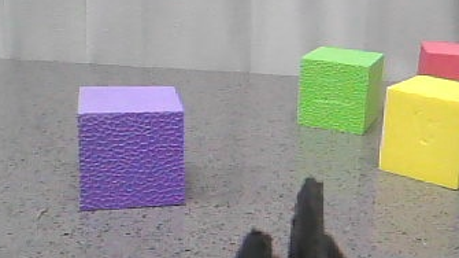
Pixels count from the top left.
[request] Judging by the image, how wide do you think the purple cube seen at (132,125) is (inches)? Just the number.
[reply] 2.3
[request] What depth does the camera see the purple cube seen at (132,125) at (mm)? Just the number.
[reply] 387
